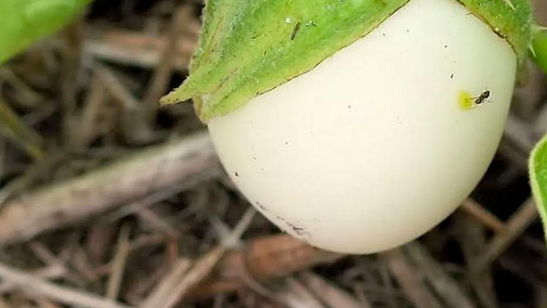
[INFO] farthest of pixel (338, 269) and the egg-shaped white fruit at pixel (376, 130): pixel (338, 269)
[INFO] relative depth pixel (265, 248) wrt pixel (315, 49): 3 inches
[INFO] pixel (265, 248) distance from pixel (315, 49): 3 inches
[INFO] sensor-to-pixel (477, 129) distance: 10 inches
